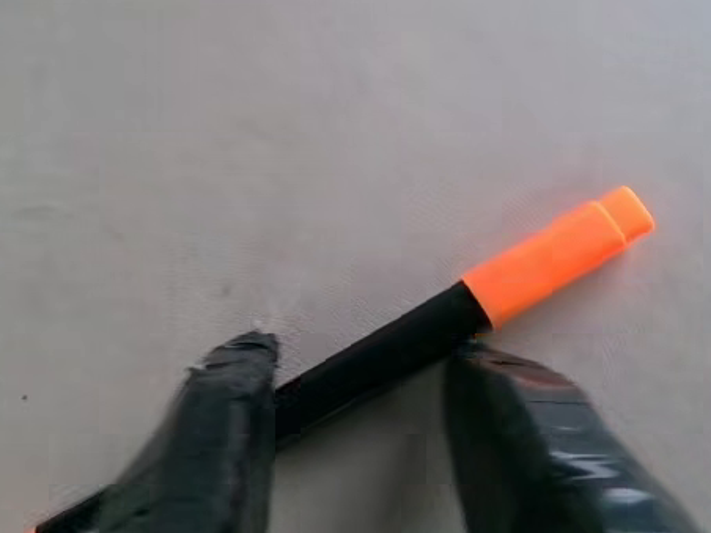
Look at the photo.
Camera distance of the point at 667,74 (meters)?
Answer: 0.121 m
Please tell me the depth of the orange-capped pen near 386,348 as seen from the camera. (Unit: meters)
Answer: 0.099 m
Compute the depth of the point at 239,308 in camera coordinates. (Unit: meters)
Answer: 0.109 m
How much farther away does the point at 263,189 sit than the point at 205,359 (meters)?
Answer: 0.031 m
How far away from the viewer does the point at 285,96 sit (meters)?
Answer: 0.122 m
Say the depth of the point at 535,134. (Unit: meters)
Answer: 0.117 m
The point at 667,74 and the orange-capped pen near 386,348: distance (meters)?
Answer: 0.074 m
